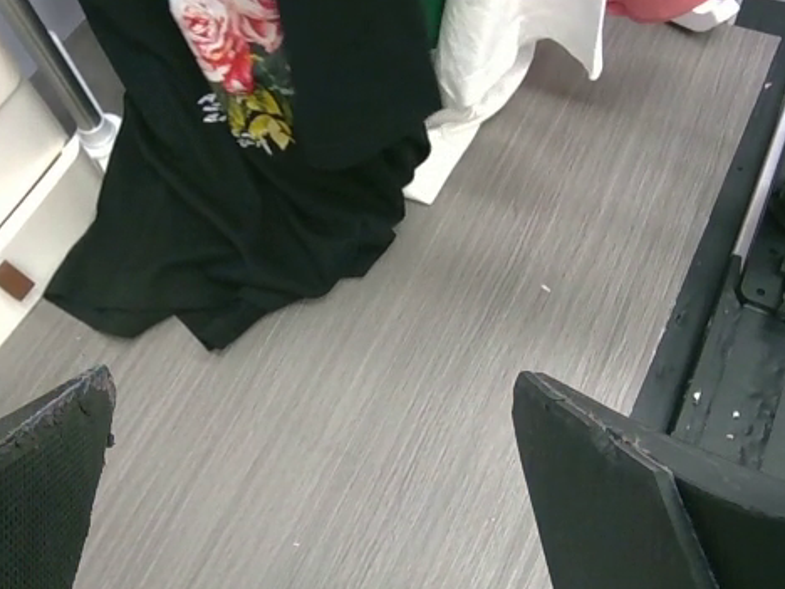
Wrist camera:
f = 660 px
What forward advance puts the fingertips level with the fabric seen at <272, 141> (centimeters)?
34.9 cm
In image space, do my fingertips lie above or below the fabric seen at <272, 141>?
below
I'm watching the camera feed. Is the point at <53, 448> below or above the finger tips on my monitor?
below
